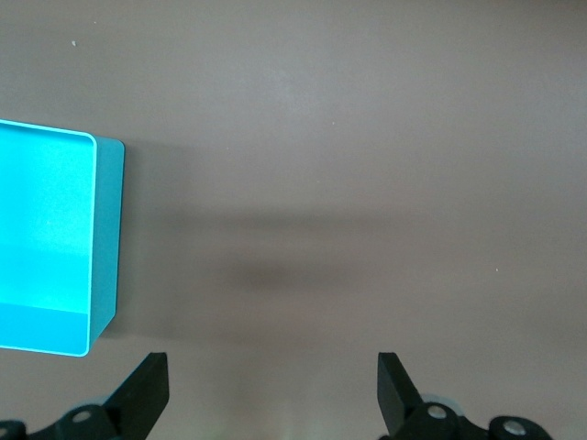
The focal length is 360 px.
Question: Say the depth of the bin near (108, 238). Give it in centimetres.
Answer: About 52.9 cm

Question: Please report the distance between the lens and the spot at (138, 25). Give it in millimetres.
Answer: About 508 mm

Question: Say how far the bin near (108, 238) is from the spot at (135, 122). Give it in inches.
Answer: About 7.1 in

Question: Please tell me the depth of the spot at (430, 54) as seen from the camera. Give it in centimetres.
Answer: About 52.3 cm

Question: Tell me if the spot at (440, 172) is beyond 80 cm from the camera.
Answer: No

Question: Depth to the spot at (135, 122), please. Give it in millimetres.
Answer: About 538 mm

